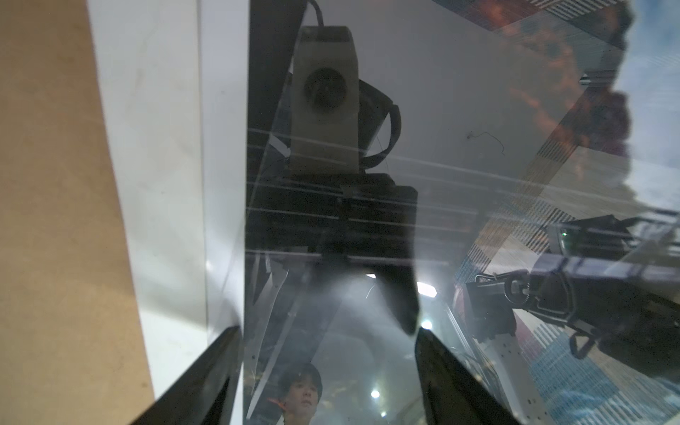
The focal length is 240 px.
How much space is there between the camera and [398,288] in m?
0.088

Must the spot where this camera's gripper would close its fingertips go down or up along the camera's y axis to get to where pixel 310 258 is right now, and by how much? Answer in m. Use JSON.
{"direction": "up", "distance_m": 0.034}

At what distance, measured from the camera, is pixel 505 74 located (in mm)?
61

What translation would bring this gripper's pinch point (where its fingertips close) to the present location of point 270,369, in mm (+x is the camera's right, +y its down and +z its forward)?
(-24, 17, 11)

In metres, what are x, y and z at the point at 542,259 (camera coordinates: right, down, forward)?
(0.076, 0.018, 0.084)

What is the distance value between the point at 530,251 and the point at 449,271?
0.091 feet

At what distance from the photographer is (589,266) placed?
85mm

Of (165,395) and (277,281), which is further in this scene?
(277,281)

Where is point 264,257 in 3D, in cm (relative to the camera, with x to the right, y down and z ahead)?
(-2.2, 1.7, 8.3)

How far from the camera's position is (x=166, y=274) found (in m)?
0.088

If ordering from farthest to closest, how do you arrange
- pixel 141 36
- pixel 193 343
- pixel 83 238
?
pixel 193 343, pixel 83 238, pixel 141 36

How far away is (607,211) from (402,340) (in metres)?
0.082

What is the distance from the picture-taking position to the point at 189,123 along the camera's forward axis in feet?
0.220

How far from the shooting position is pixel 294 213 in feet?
0.252

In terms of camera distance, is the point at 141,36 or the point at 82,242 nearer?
the point at 141,36

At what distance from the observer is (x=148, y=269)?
8.7 centimetres

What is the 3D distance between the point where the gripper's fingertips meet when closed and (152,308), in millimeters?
70

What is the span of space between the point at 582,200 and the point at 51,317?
0.200 metres

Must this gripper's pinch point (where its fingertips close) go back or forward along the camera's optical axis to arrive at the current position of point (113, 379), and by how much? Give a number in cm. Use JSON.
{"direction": "forward", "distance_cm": 1.8}

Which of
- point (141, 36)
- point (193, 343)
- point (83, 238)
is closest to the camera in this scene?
point (141, 36)

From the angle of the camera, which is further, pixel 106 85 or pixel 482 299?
pixel 482 299

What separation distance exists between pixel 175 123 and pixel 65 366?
126 mm

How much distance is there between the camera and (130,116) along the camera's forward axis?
66 mm

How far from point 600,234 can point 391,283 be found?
7.2 cm

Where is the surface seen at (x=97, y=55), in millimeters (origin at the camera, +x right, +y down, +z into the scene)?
(-58, -36, 61)

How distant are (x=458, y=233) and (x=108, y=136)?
112 millimetres

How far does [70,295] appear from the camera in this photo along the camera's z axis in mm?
92
